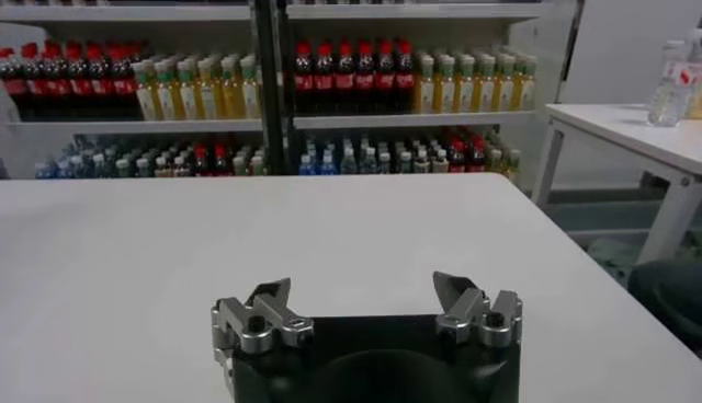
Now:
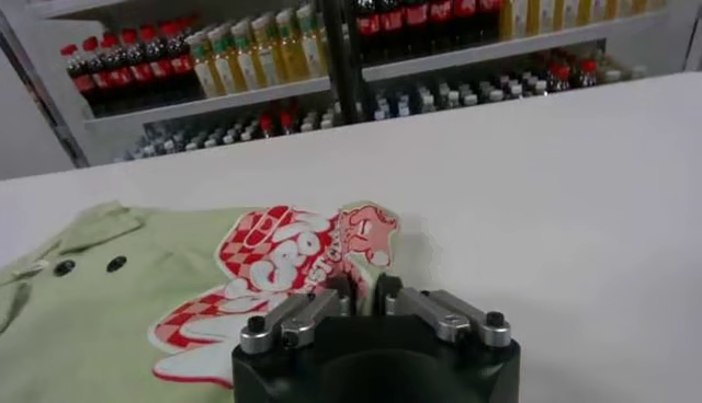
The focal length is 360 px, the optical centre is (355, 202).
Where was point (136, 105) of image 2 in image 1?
[70, 116]
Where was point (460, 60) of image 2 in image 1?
[377, 124]
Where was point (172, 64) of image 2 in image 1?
[115, 84]
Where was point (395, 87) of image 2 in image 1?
[324, 135]
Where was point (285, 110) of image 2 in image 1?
[221, 140]
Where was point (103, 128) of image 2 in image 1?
[29, 132]
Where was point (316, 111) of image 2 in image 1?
[250, 145]
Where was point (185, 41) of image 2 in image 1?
[131, 66]
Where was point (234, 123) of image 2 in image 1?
[169, 145]
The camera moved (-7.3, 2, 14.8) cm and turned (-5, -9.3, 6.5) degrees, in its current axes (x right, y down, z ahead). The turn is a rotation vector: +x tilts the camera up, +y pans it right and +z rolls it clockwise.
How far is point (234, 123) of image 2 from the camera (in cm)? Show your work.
Same point in image 1: (169, 145)
Lens distortion: small
Corrected for the turn = (169, 145) rotated by (5, 9.3, -6.5) degrees = (229, 135)
Shift in y = 135 - 123 = 12 px
Pixels from centre = 135 - 202 = -67 px
Depth = (focal length * move down - pixels from centre * move ahead) / shift = (360 * 2 - (-67) * 14.8) / 12 = (720 - (-991.6)) / 12 = 1711.6 / 12 = 142.6 cm
